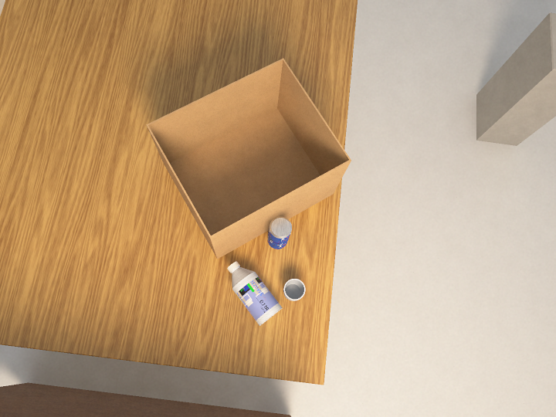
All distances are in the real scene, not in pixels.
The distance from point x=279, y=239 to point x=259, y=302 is 156 mm.
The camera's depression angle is 73°.
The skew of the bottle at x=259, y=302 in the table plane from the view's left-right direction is 52°.
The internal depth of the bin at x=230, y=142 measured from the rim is 238 mm.
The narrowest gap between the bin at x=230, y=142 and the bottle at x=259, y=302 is 36 mm.
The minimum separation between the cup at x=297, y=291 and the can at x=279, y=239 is 88 mm.
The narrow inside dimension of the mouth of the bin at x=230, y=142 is 288 mm.
